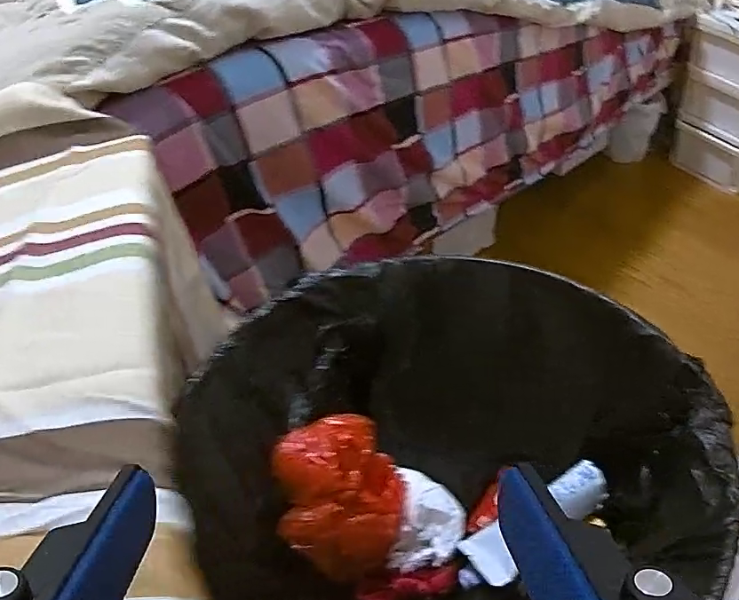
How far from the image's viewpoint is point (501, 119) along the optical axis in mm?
861

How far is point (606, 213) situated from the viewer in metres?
1.365

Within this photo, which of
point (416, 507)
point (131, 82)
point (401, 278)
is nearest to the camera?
point (416, 507)

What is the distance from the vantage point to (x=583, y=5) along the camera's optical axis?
33.92 inches

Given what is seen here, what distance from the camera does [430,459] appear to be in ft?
1.117

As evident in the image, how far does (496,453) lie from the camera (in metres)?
0.334

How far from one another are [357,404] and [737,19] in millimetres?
1723

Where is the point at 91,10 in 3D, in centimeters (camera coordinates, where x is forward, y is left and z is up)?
(56.4, 34.6, 37.9)

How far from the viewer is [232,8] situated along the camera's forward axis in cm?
48.2

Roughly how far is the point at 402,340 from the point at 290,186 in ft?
1.104

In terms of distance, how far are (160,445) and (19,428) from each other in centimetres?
5.5

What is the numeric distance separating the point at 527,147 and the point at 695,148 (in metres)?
0.930

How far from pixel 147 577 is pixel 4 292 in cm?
16.6

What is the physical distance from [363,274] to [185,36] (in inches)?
13.14

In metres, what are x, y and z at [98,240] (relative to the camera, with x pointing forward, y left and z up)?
(0.239, 0.129, 0.030)

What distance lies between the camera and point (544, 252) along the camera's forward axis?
1.252 m

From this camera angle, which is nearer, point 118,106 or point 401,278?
point 401,278

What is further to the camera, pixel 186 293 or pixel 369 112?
pixel 369 112

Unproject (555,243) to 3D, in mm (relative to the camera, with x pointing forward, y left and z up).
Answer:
(1274, -452, 139)

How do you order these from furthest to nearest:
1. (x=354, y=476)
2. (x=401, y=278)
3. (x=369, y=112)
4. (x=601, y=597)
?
(x=369, y=112), (x=401, y=278), (x=354, y=476), (x=601, y=597)

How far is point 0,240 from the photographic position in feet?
0.824

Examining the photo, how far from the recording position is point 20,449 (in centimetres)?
14.9

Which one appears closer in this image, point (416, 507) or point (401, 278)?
point (416, 507)
